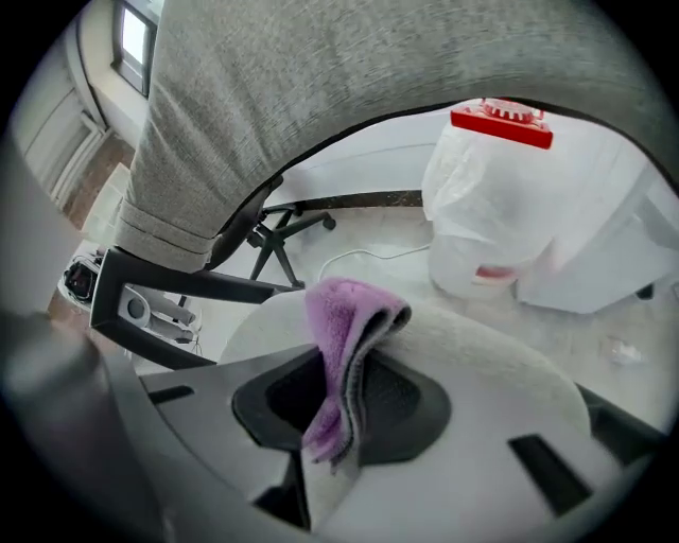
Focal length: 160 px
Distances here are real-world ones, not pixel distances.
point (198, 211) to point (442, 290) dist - 61.5 centimeters
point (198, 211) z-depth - 12.2 centimeters
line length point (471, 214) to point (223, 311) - 155.5 centimeters
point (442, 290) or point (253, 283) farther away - Point (442, 290)
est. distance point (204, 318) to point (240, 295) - 167.2 centimeters
